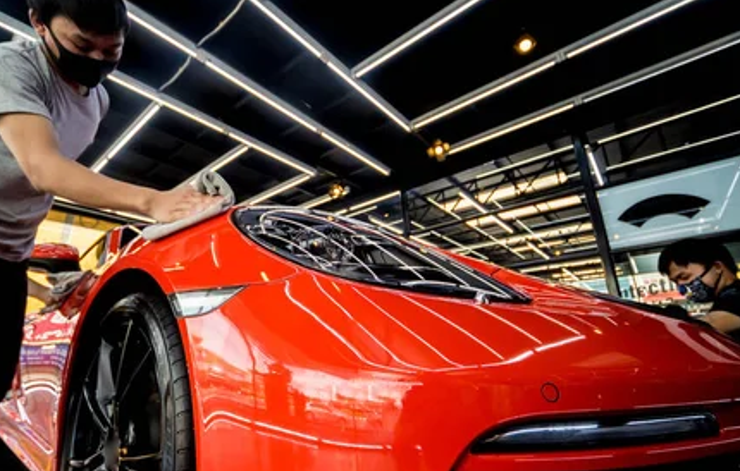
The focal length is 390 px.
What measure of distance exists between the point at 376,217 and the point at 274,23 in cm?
658

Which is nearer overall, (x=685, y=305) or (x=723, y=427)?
(x=723, y=427)

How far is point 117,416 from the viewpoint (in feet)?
3.10

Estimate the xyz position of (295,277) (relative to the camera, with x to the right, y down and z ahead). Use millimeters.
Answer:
(-148, 83, 729)

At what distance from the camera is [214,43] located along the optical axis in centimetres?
448

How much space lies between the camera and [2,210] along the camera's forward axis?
97 cm

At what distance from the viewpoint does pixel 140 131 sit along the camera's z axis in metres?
5.94

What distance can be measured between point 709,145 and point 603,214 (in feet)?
8.38

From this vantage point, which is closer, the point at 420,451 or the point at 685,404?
the point at 420,451

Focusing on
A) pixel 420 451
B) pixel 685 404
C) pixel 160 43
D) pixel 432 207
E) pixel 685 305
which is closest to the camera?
pixel 420 451

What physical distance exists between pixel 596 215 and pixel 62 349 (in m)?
6.41

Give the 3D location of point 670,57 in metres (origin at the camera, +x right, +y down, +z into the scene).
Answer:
(3.61, -2.14, 5.38)

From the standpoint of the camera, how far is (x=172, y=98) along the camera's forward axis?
197 inches

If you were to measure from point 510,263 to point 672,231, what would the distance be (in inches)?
391

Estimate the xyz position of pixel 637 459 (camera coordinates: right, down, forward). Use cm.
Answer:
(37, 31, 56)

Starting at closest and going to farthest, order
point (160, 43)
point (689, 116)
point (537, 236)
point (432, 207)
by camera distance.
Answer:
1. point (160, 43)
2. point (689, 116)
3. point (432, 207)
4. point (537, 236)

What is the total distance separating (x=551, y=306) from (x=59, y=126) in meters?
1.37

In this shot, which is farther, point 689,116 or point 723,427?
point 689,116

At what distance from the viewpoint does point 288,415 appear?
56cm

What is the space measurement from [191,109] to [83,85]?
466 centimetres

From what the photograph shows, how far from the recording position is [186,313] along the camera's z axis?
2.50 ft

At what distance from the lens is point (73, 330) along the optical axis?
3.70ft

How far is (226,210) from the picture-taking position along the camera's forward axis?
93 centimetres
